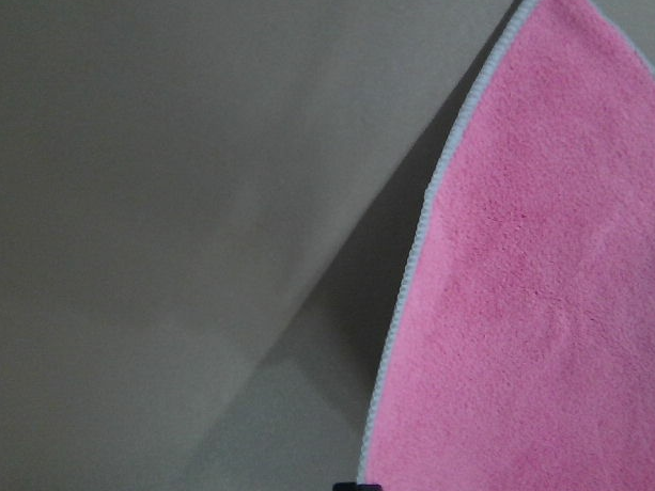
**Question:** Estimate the camera's range to the point at (610, 43).
**Answer:** The point at (610, 43) has a depth from the camera of 23.3 centimeters.

**Question:** how far away is the point at (378, 302) from the camera in this shot
**Answer:** The camera is separated from the point at (378, 302) by 21.9 centimeters.

**Question:** Who's farther from the camera here, the point at (493, 201) or the point at (142, 48)?
**Answer:** Between the point at (142, 48) and the point at (493, 201), the one that lies farther from the camera is the point at (493, 201).

**Question:** I need to know which is nearer the camera, the point at (493, 242) or the point at (156, 302).
**Answer:** Depth-wise, of the point at (493, 242) and the point at (156, 302), the nearer is the point at (156, 302).

